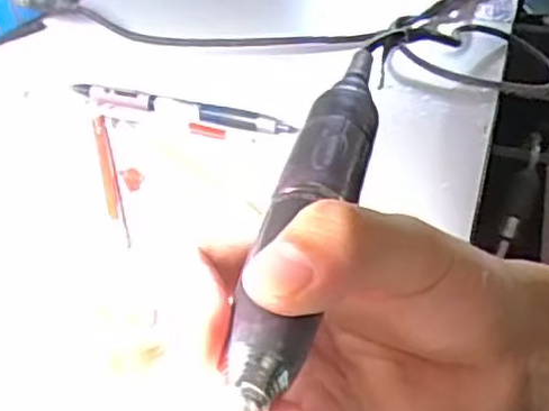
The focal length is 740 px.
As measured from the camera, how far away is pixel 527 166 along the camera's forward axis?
592mm

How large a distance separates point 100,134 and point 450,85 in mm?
213

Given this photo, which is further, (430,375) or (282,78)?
(282,78)

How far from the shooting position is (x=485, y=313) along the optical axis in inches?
8.54

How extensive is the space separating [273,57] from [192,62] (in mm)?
58

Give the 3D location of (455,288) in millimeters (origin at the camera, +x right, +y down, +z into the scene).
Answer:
(50, 23, 209)

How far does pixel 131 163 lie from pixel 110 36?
0.163 m

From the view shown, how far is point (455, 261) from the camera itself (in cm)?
21.2

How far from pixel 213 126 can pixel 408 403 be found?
231 mm

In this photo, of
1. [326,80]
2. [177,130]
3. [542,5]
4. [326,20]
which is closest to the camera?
[177,130]

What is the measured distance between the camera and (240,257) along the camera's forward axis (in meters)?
0.216

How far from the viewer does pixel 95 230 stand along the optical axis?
356 mm

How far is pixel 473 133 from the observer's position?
1.473 ft

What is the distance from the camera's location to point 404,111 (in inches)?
17.19

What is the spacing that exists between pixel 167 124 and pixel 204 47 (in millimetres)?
110

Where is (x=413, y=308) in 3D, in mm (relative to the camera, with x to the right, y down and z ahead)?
(39, 29, 211)

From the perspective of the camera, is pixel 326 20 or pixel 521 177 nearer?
pixel 521 177

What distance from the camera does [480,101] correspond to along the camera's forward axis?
1.465 ft

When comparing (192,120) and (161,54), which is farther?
(161,54)

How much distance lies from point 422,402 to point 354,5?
0.729m

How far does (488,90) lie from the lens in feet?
1.484

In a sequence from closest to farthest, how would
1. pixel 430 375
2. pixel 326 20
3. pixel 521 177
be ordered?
pixel 430 375 < pixel 521 177 < pixel 326 20

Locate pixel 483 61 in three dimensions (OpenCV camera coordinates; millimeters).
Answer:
(135, -94, 487)
